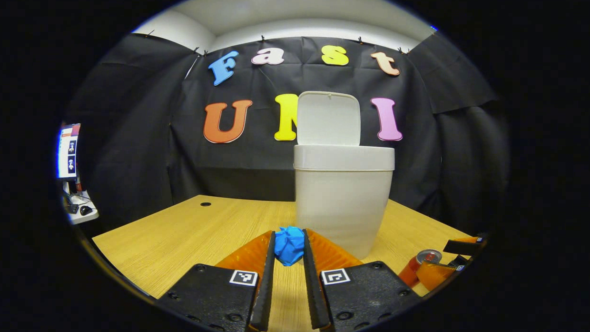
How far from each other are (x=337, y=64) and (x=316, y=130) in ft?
2.368

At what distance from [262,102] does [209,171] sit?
20.50 inches

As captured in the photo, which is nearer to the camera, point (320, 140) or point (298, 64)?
point (320, 140)

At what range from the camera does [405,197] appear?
66.8 cm

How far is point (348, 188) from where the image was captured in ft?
0.702

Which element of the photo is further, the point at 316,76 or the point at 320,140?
the point at 316,76

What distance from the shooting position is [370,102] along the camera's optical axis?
2.286 feet

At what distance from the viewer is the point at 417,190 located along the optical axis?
0.631m

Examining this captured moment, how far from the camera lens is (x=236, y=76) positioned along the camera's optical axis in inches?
28.61

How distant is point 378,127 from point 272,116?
567 mm

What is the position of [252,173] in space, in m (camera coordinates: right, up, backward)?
(-0.213, -0.041, -0.747)

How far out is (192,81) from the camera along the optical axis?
69.3 centimetres

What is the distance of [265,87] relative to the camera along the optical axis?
73.7 centimetres

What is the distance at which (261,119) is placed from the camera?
0.746 metres

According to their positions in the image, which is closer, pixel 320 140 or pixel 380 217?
pixel 380 217

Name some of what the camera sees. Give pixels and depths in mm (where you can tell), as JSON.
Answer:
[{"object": "wooden desk", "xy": [197, 236], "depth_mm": 303}, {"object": "can", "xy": [409, 271]}, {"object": "crumpled blue paper ball", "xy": [289, 244], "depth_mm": 121}, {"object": "white bin", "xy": [343, 198], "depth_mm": 217}]

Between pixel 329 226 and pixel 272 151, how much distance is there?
1.918ft

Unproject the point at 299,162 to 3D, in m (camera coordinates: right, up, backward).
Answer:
(0.007, 0.005, -0.221)
